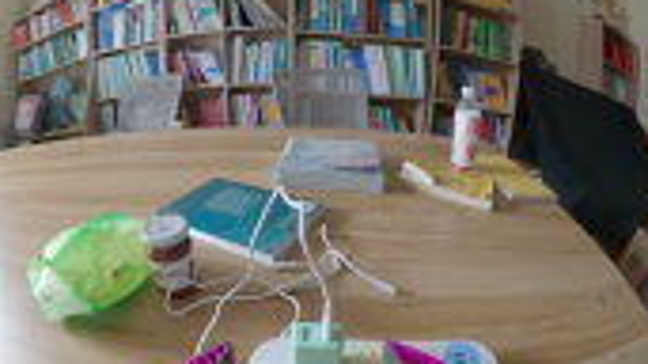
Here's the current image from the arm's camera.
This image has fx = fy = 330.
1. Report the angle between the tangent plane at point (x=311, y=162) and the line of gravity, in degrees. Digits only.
87
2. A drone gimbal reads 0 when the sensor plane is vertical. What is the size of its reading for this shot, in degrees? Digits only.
24
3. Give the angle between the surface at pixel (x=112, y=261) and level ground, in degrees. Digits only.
53
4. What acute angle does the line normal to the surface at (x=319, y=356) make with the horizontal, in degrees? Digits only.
10
